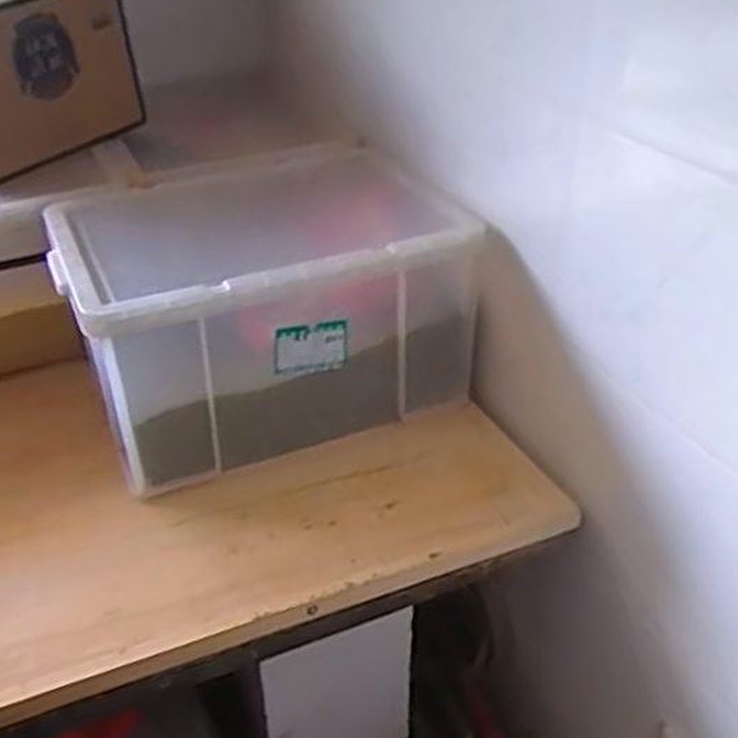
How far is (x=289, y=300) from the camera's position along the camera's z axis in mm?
1206

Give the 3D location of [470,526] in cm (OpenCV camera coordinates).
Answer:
(14.0, 21.8, 120.6)

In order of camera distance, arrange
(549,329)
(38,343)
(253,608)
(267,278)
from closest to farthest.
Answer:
(253,608) < (267,278) < (549,329) < (38,343)

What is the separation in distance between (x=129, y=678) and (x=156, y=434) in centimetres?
36.3

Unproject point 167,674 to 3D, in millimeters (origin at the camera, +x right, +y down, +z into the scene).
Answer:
(-242, 366, 1040)

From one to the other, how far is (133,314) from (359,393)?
396mm

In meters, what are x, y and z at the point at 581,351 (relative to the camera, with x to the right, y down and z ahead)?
(0.313, -0.026, 1.289)

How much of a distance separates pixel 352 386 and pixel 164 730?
67.5 cm

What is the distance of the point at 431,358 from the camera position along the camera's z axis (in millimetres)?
1399

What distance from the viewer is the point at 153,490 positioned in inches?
49.85

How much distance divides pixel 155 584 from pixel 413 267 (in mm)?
565

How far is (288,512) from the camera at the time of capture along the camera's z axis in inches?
48.85

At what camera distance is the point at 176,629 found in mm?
1032

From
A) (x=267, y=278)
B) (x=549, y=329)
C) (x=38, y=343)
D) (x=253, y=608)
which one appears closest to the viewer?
(x=253, y=608)

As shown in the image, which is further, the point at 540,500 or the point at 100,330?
the point at 540,500

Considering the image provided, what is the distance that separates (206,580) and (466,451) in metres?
0.478

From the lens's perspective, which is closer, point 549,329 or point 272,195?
point 549,329

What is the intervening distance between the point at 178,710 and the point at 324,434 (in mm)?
561

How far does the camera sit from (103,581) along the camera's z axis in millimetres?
1127

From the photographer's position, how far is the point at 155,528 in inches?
47.71

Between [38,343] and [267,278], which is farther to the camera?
[38,343]

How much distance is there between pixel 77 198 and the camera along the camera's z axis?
1430 mm

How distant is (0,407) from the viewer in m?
1.405
